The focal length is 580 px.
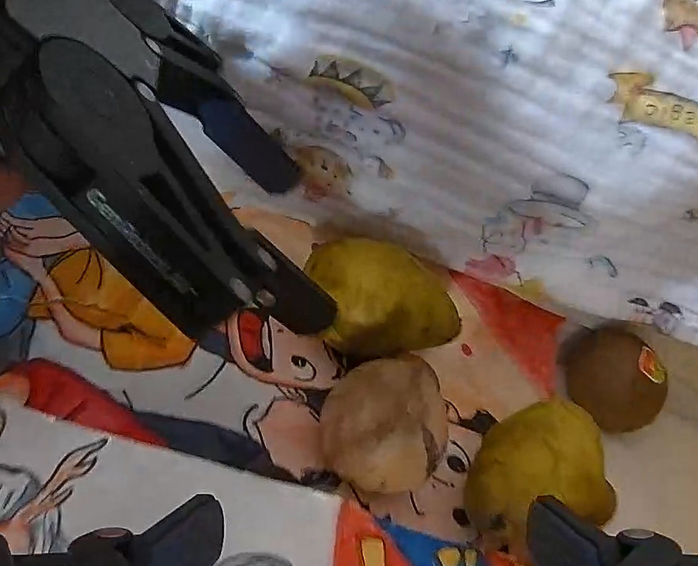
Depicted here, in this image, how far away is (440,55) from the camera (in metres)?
0.210

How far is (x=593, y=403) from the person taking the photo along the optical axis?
0.303m

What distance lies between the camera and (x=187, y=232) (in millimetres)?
141

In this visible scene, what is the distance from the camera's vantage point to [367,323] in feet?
0.780

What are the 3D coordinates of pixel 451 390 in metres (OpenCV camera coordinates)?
(0.050, 0.052, 0.280)

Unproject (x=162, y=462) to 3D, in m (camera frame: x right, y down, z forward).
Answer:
(-0.062, 0.058, 0.180)

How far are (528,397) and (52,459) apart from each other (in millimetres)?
237

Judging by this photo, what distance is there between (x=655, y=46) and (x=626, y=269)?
0.125 metres

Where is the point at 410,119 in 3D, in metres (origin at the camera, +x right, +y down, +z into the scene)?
(0.024, -0.066, 0.227)

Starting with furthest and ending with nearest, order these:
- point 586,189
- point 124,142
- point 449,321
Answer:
1. point 449,321
2. point 586,189
3. point 124,142

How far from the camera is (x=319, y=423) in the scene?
21.4 centimetres

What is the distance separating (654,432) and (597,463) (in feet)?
0.552

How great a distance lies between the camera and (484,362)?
30.4 cm

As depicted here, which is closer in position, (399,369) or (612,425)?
(399,369)

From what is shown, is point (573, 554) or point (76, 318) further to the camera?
point (76, 318)

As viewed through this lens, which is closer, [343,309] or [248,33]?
[248,33]

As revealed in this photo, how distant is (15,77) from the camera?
113 millimetres

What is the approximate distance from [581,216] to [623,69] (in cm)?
7.2

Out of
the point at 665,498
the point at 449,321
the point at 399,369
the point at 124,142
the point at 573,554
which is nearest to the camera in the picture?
the point at 573,554

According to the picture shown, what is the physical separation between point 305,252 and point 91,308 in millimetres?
117

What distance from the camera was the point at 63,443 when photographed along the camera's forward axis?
6.68 inches

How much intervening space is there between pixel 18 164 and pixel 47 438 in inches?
3.78

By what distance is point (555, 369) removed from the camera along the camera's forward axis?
1.052 ft
